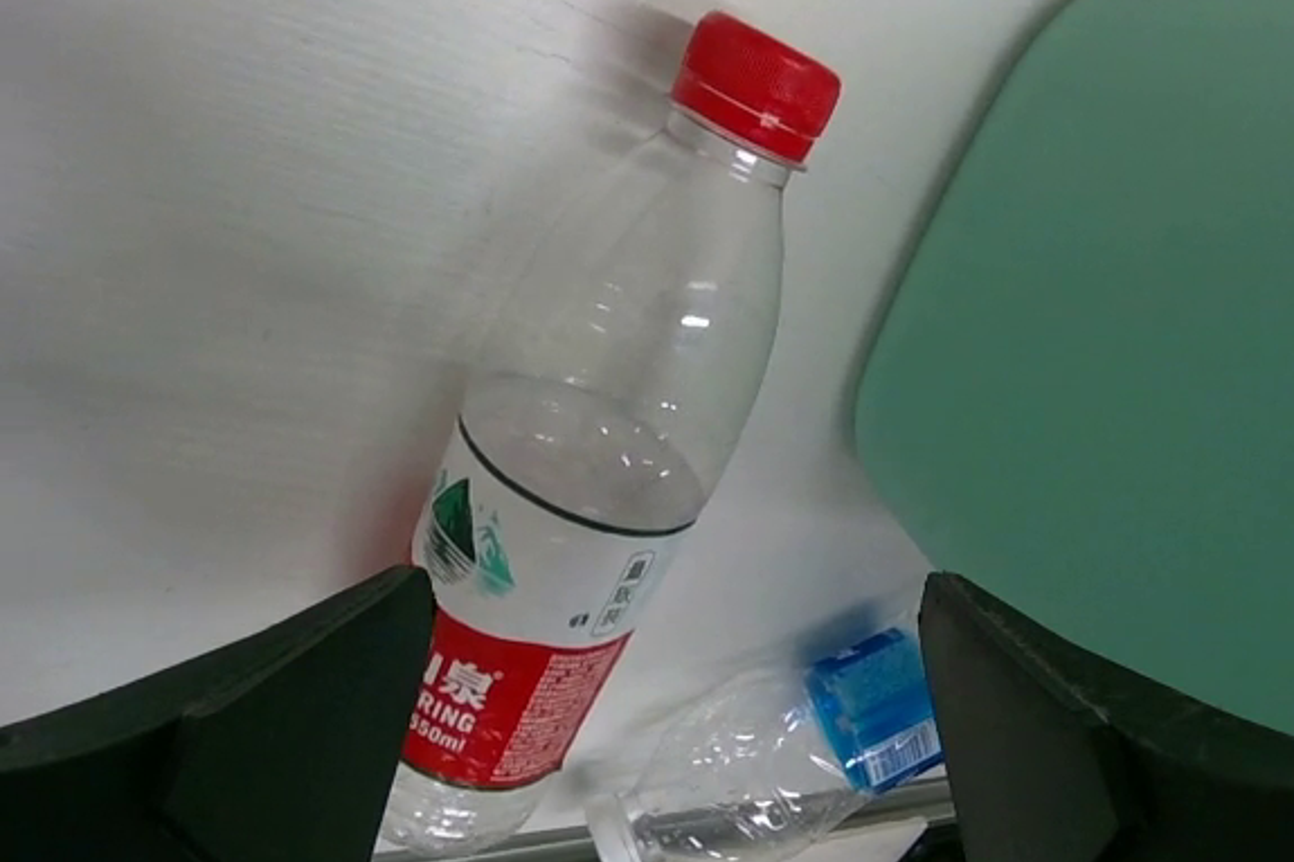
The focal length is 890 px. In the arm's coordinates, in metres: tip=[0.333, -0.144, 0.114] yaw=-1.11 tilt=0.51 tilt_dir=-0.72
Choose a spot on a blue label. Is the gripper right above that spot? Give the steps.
Blue label: pixel (867, 692)
Going straight down, the gripper lands at: (555, 409)
Offset right in the picture ~ 0.111 m
Offset up in the picture ~ -0.177 m
Picture right, in the arm's axes = (cos(yaw), sin(yaw)) = (cos(-1.11), sin(-1.11)) = (0.445, -0.896)
Picture up, in the arm's axes = (-sin(yaw), cos(yaw)) = (0.896, 0.445)
Move = offset right * picture right + offset up * picture up = 0.111 * (0.445, -0.896) + (-0.177) * (0.896, 0.445) = (-0.109, -0.178) m
New position = tip + move = (0.333, -0.144) + (-0.109, -0.178) = (0.224, -0.322) m
Distance to move = sqrt((-0.109)**2 + (-0.178)**2) = 0.209 m
Lined up (within 0.02 m)? 0.209 >= 0.02, so no
